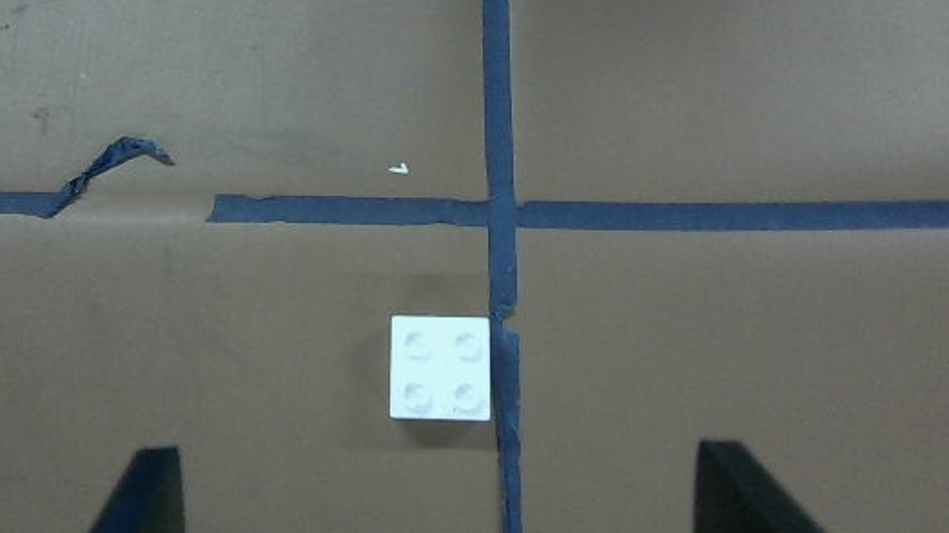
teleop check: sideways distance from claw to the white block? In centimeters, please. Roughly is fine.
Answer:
right by 1 cm
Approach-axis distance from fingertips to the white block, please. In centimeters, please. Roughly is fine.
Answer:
~11 cm
